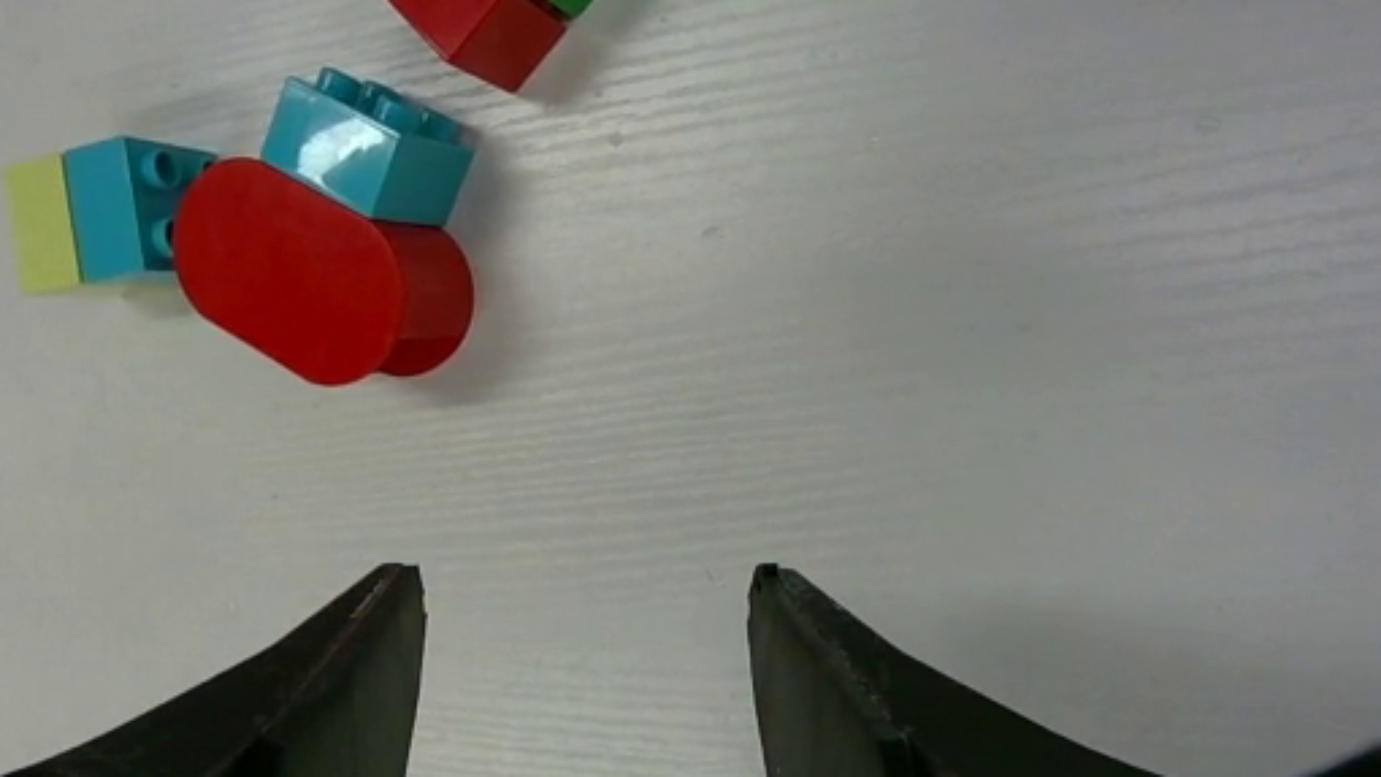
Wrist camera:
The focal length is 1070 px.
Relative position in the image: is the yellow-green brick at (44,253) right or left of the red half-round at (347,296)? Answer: Left.
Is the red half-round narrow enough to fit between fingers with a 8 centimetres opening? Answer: Yes.
